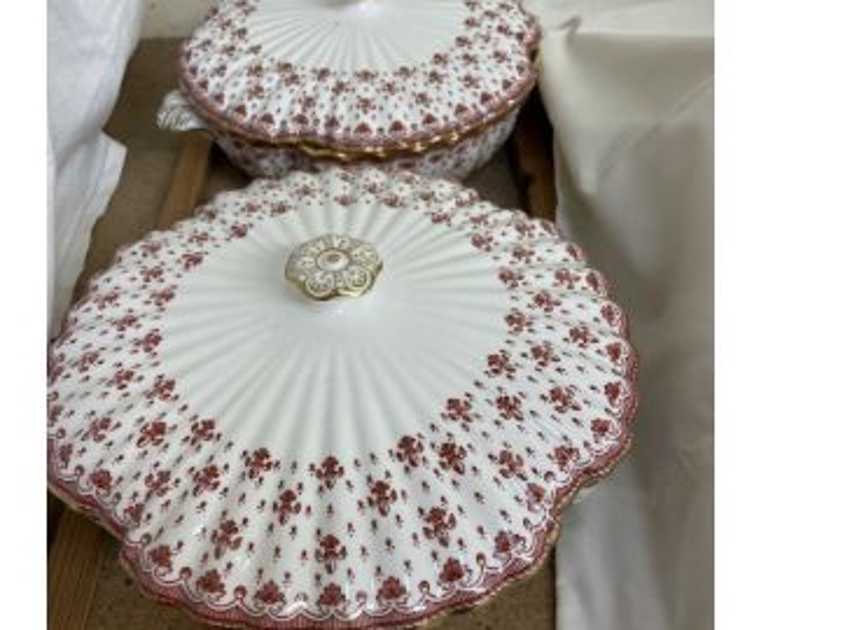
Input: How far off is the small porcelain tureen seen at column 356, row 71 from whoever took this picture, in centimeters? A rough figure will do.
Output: 90 centimeters
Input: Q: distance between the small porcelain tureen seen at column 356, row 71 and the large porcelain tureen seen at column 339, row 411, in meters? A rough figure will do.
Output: 0.29 meters
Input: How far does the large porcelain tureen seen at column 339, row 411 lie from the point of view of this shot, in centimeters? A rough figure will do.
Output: 68 centimeters
